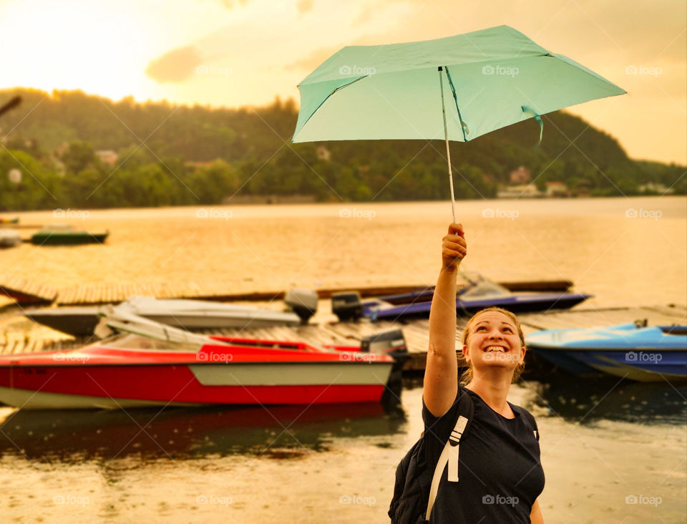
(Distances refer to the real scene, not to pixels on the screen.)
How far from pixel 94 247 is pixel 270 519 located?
208 ft

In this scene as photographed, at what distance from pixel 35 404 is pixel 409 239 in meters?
67.9

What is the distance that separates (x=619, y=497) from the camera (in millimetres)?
8219

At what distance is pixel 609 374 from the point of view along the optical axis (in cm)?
1340

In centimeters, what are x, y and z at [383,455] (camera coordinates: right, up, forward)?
(56, -269, 964)

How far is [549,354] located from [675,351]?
2234 millimetres

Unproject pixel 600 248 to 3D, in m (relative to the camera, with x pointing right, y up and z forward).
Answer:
(25.03, 1.36, 67.56)

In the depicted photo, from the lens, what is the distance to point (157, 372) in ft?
37.1

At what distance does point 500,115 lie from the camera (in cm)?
363

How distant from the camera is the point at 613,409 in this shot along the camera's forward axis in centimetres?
1190

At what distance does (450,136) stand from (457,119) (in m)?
0.10

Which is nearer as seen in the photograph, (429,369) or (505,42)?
(429,369)

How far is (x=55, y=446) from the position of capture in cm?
1005

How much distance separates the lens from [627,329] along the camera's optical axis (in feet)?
43.6

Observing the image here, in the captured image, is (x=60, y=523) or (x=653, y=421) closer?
(x=60, y=523)

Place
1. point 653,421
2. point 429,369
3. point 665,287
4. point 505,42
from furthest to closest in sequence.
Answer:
point 665,287
point 653,421
point 505,42
point 429,369

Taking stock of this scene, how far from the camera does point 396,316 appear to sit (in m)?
16.8

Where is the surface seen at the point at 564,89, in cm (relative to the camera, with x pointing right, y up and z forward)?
(108, 84, 338)

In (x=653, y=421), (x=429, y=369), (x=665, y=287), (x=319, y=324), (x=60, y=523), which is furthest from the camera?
(x=665, y=287)

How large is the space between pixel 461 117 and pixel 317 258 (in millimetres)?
50900

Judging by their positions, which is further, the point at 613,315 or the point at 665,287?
the point at 665,287

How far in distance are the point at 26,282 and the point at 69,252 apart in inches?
1577

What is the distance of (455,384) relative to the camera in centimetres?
253
